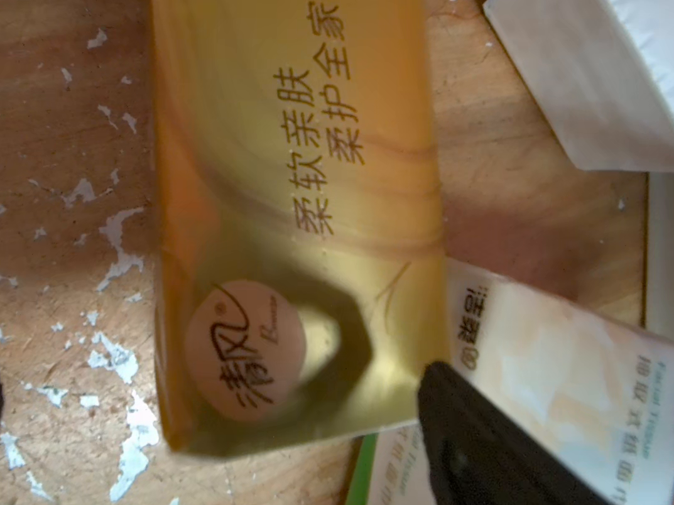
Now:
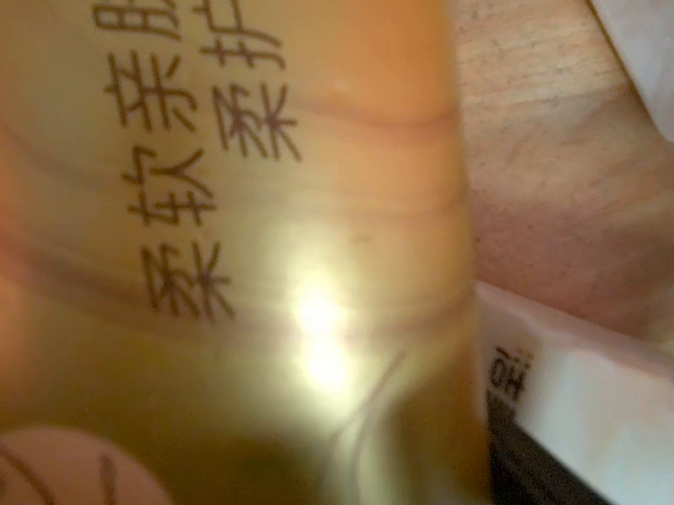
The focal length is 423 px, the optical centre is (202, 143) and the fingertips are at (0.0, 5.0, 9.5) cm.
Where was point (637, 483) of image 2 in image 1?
[549, 359]
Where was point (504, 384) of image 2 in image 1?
[473, 308]
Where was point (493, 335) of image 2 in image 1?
[464, 281]
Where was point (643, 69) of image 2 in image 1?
[556, 119]
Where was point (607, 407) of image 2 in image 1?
[530, 315]
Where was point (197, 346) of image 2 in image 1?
[316, 247]
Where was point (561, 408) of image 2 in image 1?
[504, 316]
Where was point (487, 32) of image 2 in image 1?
[454, 94]
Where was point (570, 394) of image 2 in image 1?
[508, 307]
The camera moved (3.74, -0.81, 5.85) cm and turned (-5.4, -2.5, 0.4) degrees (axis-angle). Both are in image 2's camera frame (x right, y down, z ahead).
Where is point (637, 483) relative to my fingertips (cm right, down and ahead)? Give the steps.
In image 1: (549, 359)
Lens distortion: small
Corrected for the turn = (549, 359) rotated by (5.4, 2.5, -0.4) degrees = (566, 315)
Parallax in y = 315 - 483 = -168 px
Pixels from centre = 315 - 143 = 172 px
Depth = (focal length · move down - pixels from centre · move ahead) / parallax = (423 · (-0.81) - 172 · 5.85) / (-168) = (-342.63 - 1006.2) / (-168) = -1348.83 / (-168) = 8.0 cm
Right of the camera ≈ 8.3 cm
Down from the camera ≈ 6.1 cm
Offset = (right, down, depth) - fingertips = (8.3, 6.1, 8.0) - (0.0, 5.0, 9.5) = (8.3, 1.1, -1.5) cm
Between the fingers? no
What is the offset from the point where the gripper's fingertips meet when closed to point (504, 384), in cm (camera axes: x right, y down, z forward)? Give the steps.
In image 1: (473, 308)
Lens distortion: small
Corrected for the turn = (473, 308) rotated by (5.4, 2.5, -0.4) degrees = (492, 266)
Parallax in y = 266 - 384 = -118 px
Pixels from centre = 266 - 143 = 123 px
Depth = (focal length · move down - pixels from centre · move ahead) / parallax = (423 · (-0.81) - 123 · 5.85) / (-118) = (-342.63 - 719.55) / (-118) = -1062.18 / (-118) = 9.0 cm
Right of the camera ≈ 6.4 cm
Down from the camera ≈ 4.8 cm
Offset = (right, down, depth) - fingertips = (6.4, 4.8, 9.0) - (0.0, 5.0, 9.5) = (6.4, -0.2, -0.5) cm
Between the fingers? no
